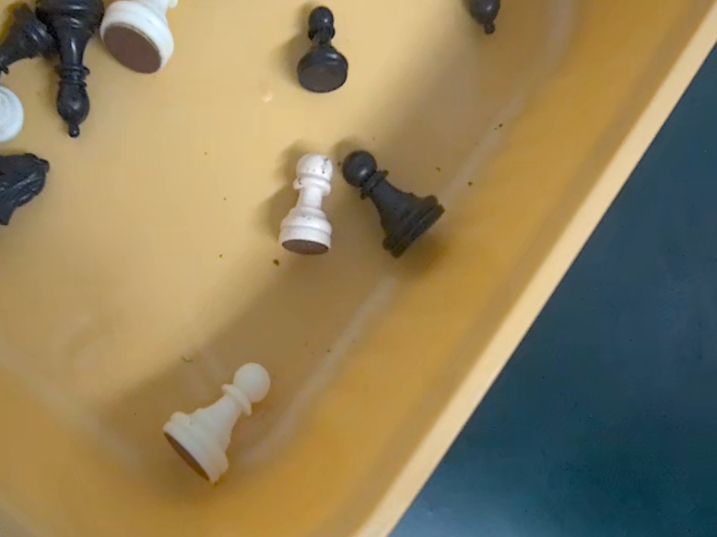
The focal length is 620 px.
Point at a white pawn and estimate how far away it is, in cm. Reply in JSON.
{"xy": [197, 432], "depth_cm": 16.7}
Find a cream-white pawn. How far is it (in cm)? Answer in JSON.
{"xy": [136, 25], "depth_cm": 17.2}
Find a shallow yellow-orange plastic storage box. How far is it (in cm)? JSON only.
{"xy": [19, 363], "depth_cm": 17.5}
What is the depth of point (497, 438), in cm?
19.8
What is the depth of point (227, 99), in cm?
19.2
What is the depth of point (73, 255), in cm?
18.1
